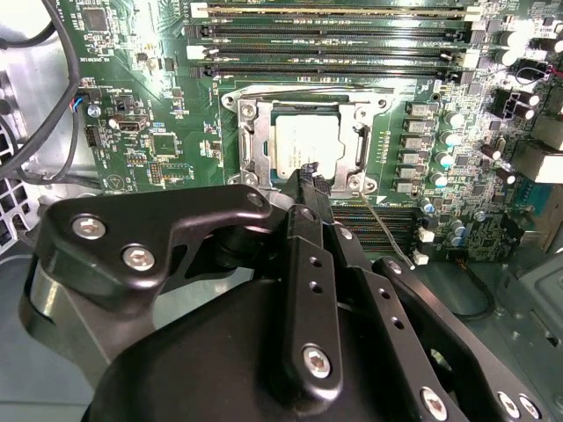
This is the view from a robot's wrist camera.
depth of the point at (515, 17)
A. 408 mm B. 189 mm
B.
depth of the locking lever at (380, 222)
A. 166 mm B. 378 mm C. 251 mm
C.
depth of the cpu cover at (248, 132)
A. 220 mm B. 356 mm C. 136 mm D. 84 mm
A.
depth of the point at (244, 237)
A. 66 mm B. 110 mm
B.
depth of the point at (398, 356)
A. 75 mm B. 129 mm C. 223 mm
A.
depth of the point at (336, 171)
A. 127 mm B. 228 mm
B.
